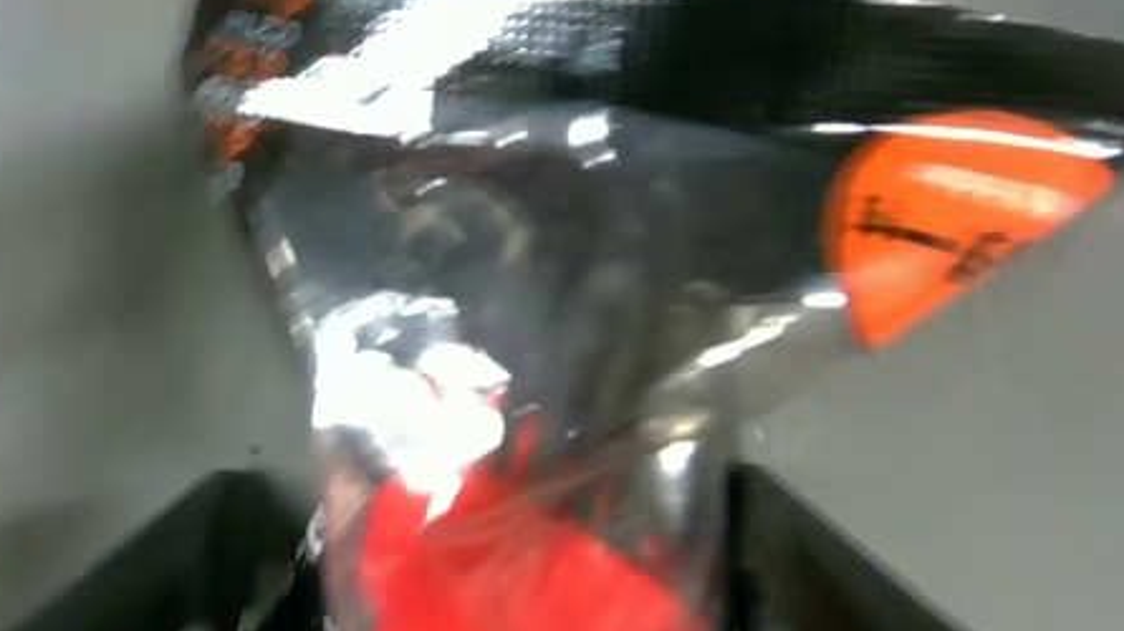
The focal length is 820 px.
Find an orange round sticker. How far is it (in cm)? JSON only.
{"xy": [968, 182], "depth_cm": 8.3}
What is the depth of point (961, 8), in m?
0.086
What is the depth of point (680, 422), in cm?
8.6
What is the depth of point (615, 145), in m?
0.085
